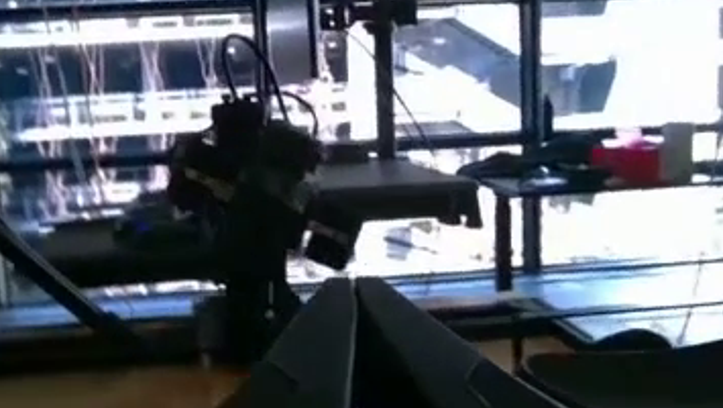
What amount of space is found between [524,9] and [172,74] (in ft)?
6.355

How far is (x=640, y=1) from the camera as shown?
3.857 m

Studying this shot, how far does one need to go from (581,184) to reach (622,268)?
1365 millimetres

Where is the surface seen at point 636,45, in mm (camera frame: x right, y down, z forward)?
(1549, -901, 3904)

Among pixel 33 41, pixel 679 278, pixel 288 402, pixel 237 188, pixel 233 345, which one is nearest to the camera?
pixel 288 402

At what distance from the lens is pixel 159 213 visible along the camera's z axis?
1.198 m

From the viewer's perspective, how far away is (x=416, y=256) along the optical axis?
337.8cm

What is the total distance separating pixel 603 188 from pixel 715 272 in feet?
5.280

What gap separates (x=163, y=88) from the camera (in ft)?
10.911

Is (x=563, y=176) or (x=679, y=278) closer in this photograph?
(x=563, y=176)

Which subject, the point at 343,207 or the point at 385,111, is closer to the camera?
the point at 343,207

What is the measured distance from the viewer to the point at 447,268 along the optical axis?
134.26 inches

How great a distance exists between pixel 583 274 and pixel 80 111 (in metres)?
2.750

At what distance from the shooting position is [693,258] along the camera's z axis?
366.3 cm

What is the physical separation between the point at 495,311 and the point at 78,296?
52.7 cm

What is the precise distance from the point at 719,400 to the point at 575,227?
10.994 ft

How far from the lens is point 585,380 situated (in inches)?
10.84

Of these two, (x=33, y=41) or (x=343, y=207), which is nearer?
(x=343, y=207)

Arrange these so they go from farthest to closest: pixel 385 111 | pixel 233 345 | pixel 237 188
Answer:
pixel 385 111 > pixel 233 345 > pixel 237 188

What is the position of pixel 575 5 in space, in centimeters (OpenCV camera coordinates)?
(117.7, -110.9, 378.5)

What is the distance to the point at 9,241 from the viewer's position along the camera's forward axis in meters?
0.737

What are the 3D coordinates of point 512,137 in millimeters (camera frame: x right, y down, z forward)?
(825, -370, 3774)

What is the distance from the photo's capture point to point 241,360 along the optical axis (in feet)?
2.506
